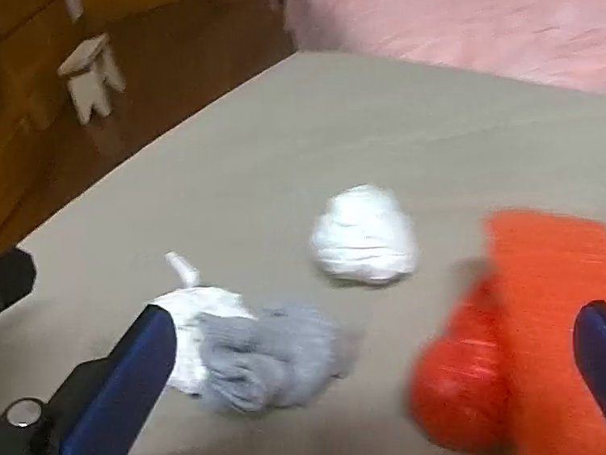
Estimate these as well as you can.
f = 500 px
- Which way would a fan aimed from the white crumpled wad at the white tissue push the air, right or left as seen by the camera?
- left
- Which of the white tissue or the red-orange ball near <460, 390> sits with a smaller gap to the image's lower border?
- the red-orange ball
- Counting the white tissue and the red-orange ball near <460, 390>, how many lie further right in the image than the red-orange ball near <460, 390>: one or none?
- none
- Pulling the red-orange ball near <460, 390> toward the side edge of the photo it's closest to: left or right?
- right
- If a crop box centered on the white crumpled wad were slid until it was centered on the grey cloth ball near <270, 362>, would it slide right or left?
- left
